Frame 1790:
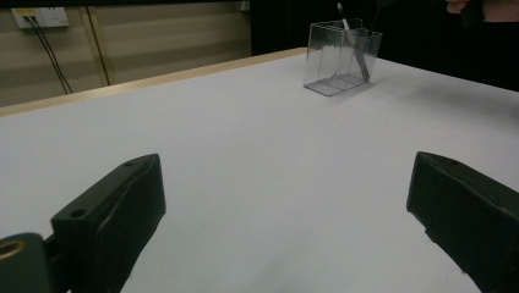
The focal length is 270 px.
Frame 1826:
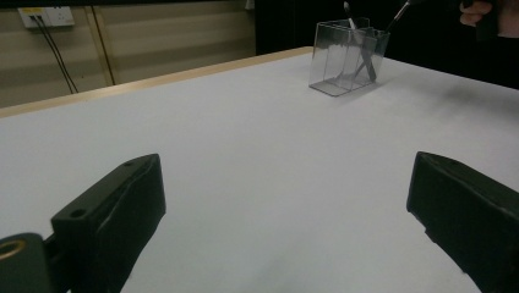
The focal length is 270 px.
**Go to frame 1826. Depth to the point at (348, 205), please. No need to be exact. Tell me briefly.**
The camera is 23 centimetres from the point at (348, 205).

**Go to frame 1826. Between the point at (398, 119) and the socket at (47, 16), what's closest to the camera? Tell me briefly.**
The point at (398, 119) is closest.

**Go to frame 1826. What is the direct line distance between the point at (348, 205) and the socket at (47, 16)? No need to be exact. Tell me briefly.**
Somewhere around 142 centimetres.

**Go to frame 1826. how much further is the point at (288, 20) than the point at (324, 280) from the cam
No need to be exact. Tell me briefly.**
105 centimetres farther.

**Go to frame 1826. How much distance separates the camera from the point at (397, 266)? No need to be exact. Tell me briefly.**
Around 18 centimetres.

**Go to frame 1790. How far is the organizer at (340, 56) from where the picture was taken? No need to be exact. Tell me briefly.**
Maybe 40 centimetres.

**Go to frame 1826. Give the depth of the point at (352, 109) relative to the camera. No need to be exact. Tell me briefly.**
Its depth is about 39 centimetres.

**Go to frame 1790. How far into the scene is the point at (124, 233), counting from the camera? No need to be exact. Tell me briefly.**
That's 7 centimetres.

